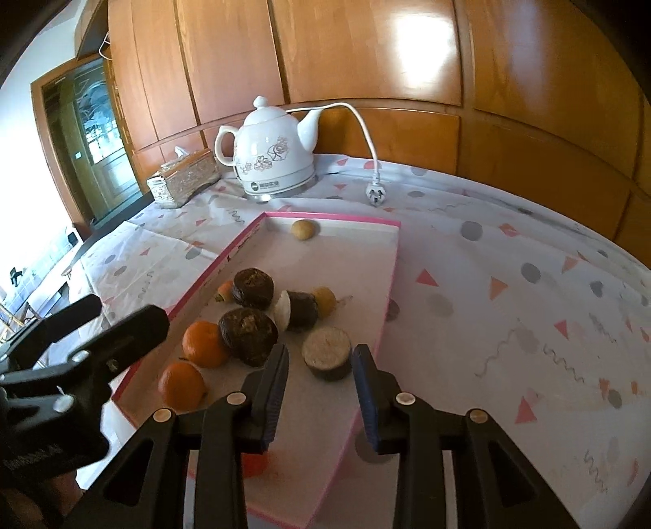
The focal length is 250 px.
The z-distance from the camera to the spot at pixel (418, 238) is 29.0 cm.
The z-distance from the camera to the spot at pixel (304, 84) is 41.0 cm.
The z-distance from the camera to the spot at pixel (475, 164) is 35.3 cm.
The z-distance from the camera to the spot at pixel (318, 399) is 16.9 cm.
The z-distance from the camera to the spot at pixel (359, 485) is 12.0 cm.
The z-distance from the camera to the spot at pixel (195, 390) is 15.8 cm.
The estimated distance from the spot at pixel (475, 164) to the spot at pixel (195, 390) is 51.8 cm.
